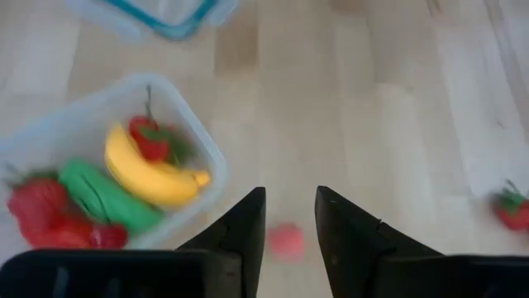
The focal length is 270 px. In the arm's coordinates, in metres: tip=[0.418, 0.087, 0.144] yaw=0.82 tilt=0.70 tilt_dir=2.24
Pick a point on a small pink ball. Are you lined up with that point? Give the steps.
Small pink ball: at (287, 242)
Spot straight below the gripper: (258, 225)
Error right in the image ~ 0.023 m
Error up in the image ~ -0.016 m
Image right, in the arm's axes = (cos(yaw), sin(yaw)) = (cos(0.82), sin(0.82)) = (0.682, 0.731)
Image up, in the arm's axes = (-sin(yaw), cos(yaw)) = (-0.731, 0.682)
Move = error right * image right + error up * image up = 0.023 * (0.682, 0.731) + (-0.016) * (-0.731, 0.682) = (0.027, 0.006) m
Goal = tip + move = (0.418, 0.087) + (0.027, 0.006) = (0.445, 0.093) m
Distance to move = sqrt(0.027**2 + 0.006**2) = 0.028 m
Lined up (within 0.02 m)? 0.028 >= 0.02, so no
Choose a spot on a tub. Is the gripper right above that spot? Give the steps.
Tub: at (211, 157)
Spot straight below the gripper: (258, 225)
Error right in the image ~ -0.046 m
Error up in the image ~ 0.062 m
Image right, in the arm's axes = (cos(yaw), sin(yaw)) = (cos(0.82), sin(0.82)) = (0.682, 0.731)
Image up, in the arm's axes = (-sin(yaw), cos(yaw)) = (-0.731, 0.682)
Move = error right * image right + error up * image up = -0.046 * (0.682, 0.731) + 0.062 * (-0.731, 0.682) = (-0.077, 0.009) m
Goal = tip + move = (0.418, 0.087) + (-0.077, 0.009) = (0.341, 0.096) m
Distance to move = sqrt((-0.077)**2 + 0.009**2) = 0.078 m
Lined up (within 0.02 m)? 0.078 >= 0.02, so no
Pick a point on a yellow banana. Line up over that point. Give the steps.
Yellow banana: at (153, 175)
Spot straight below the gripper: (258, 225)
Error right in the image ~ -0.088 m
Error up in the image ~ 0.036 m
Image right, in the arm's axes = (cos(yaw), sin(yaw)) = (cos(0.82), sin(0.82)) = (0.682, 0.731)
Image up, in the arm's axes = (-sin(yaw), cos(yaw)) = (-0.731, 0.682)
Move = error right * image right + error up * image up = -0.088 * (0.682, 0.731) + 0.036 * (-0.731, 0.682) = (-0.086, -0.040) m
Goal = tip + move = (0.418, 0.087) + (-0.086, -0.040) = (0.332, 0.047) m
Distance to move = sqrt((-0.086)**2 + (-0.040)**2) = 0.095 m
Lined up already (within 0.02 m)? 0.095 >= 0.02, so no
